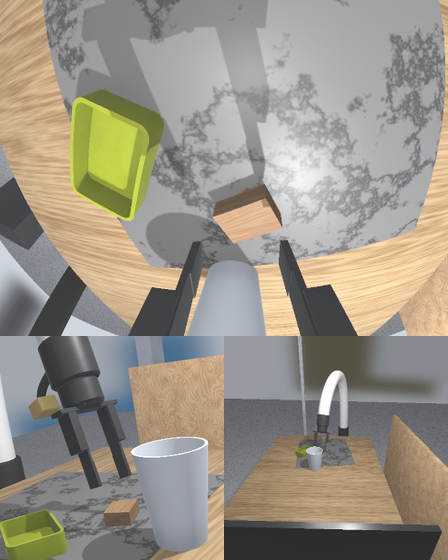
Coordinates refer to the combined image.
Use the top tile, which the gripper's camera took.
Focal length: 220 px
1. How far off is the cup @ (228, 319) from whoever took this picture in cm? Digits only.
16.3
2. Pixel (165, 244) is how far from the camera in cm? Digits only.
23.3
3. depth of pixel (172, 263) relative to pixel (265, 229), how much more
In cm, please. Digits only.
7.5
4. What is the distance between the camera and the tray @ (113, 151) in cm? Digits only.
17.5
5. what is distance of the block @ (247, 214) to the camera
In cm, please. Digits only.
17.0
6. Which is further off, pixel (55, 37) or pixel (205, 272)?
pixel (205, 272)
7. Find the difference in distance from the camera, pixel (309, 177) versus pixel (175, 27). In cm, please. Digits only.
4.5
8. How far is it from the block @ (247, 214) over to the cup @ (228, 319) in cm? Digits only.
10.1
